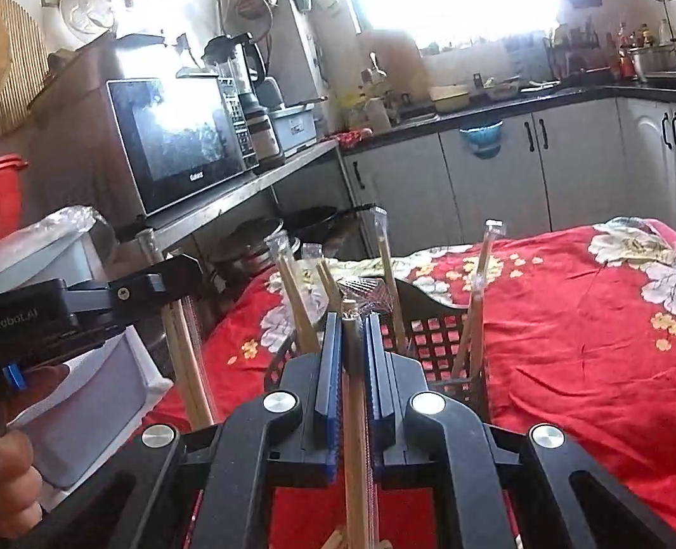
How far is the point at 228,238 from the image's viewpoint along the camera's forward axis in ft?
3.83

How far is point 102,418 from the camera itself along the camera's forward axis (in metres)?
0.50

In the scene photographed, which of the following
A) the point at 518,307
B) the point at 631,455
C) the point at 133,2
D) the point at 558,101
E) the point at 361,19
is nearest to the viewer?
the point at 631,455

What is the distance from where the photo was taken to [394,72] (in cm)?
190.0

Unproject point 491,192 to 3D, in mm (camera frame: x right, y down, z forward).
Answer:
(656, -341, 1544)

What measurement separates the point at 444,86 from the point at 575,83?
2.354 feet

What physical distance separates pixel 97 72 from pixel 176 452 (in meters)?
0.75

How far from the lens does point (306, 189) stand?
1.74 m

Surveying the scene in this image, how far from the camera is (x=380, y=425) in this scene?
0.08 m

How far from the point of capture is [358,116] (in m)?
1.96

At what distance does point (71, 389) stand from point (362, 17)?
2.26 metres

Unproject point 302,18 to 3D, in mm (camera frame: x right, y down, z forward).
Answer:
(-199, -1341, 1726)

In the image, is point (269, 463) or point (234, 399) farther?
point (234, 399)

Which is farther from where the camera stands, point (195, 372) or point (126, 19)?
point (126, 19)

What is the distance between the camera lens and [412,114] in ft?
6.29

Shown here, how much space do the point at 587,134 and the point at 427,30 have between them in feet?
3.58

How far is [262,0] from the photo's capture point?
147.8cm

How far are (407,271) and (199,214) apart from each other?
16.02 inches

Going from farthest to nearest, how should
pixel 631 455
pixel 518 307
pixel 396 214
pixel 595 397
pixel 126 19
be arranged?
pixel 396 214 → pixel 126 19 → pixel 518 307 → pixel 595 397 → pixel 631 455

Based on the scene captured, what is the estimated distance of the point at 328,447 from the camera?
0.239 feet

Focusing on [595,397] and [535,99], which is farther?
[535,99]

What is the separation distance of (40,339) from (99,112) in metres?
0.63

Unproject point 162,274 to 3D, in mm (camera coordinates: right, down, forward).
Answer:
(-76, 1, 157)
